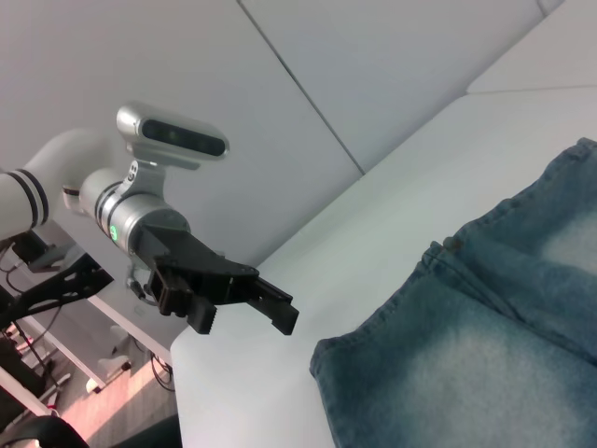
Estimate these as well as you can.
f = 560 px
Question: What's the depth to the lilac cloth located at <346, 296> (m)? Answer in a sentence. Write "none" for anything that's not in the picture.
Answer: none

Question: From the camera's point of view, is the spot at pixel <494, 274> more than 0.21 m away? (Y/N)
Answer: Y.

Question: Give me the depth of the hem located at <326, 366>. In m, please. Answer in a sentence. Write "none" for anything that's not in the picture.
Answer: Its depth is about 0.52 m.

